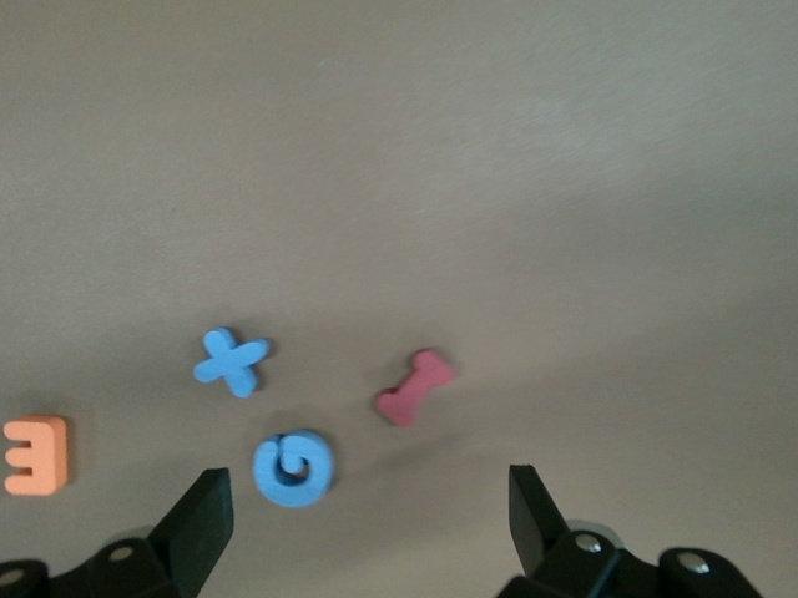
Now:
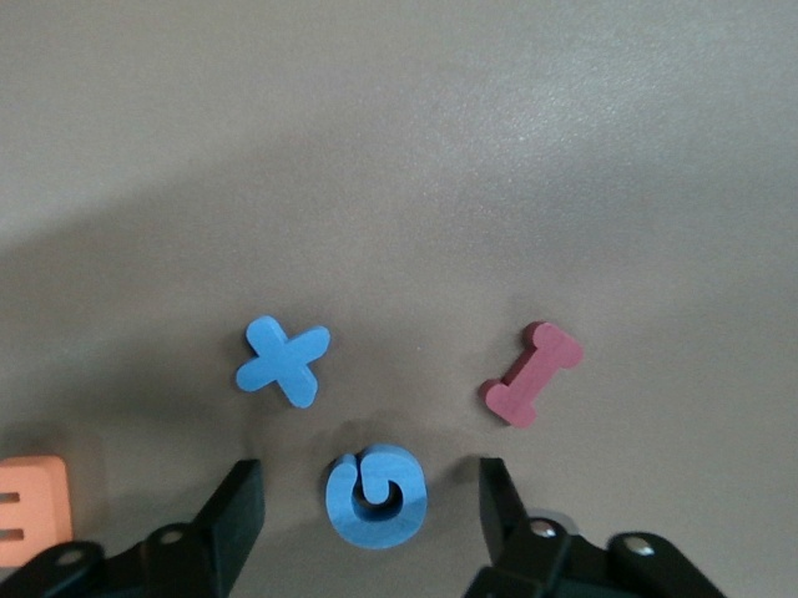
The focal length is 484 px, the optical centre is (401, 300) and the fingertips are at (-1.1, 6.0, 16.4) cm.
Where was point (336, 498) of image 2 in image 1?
[260, 467]
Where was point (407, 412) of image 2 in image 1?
[320, 408]
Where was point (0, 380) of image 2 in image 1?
[22, 357]
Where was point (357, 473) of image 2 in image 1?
[277, 449]
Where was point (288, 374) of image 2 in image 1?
[233, 372]
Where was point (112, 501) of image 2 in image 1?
[99, 455]
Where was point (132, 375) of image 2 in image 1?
[118, 362]
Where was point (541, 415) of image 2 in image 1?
[418, 419]
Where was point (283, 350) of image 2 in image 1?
[230, 354]
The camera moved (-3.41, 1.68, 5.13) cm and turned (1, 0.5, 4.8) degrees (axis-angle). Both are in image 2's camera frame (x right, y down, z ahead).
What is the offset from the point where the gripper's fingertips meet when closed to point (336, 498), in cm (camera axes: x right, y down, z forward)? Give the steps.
Same point in image 1: (260, 467)
Lens distortion: small
Corrected for the turn = (260, 467) rotated by (-1, -0.5, -4.8) degrees = (269, 488)
Shift in x = 269 - 336 = -67 px
Pixels from centre = 269 - 401 = -132 px
Depth = (focal length * move right - pixels from centre * move ahead) / shift = (484 * (-3.41) - (-132) * 5.13) / (-67) = (-1650.44 - (-677.16)) / (-67) = -973.28 / (-67) = 14.5 cm
Right of the camera = (x - centre x) * depth / focal length = (336 - 401) * 14.5 / 484 = -1.9 cm
Down from the camera = (y - centre y) * depth / focal length = (498 - 300) * 14.5 / 484 = 5.9 cm
From the fingertips = (right, down, depth) - fingertips = (-1.9, 5.9, 14.5) - (-1.1, 6.0, 16.4) = (-0.8, -0.1, -1.9) cm
Between the fingers? yes
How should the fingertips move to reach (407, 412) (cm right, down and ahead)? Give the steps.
Same point in image 1: (320, 408)
Lens distortion: small
Corrected for the turn = (320, 408) rotated by (-1, -0.5, -4.8) degrees = (325, 424)
Shift in x = 325 - 407 = -82 px
Pixels from centre = 325 - 401 = -76 px
Depth = (focal length * move right - pixels from centre * move ahead) / shift = (484 * (-3.41) - (-76) * 5.13) / (-82) = (-1650.44 - (-389.88)) / (-82) = -1260.56 / (-82) = 15.4 cm
Right of the camera = (x - centre x) * depth / focal length = (407 - 401) * 15.4 / 484 = 0.2 cm
Down from the camera = (y - centre y) * depth / focal length = (412 - 300) * 15.4 / 484 = 3.6 cm
From the fingertips = (right, down, depth) - fingertips = (0.2, 3.6, 15.4) - (-1.1, 6.0, 16.4) = (1.3, -2.4, -1.0) cm
Between the fingers? no
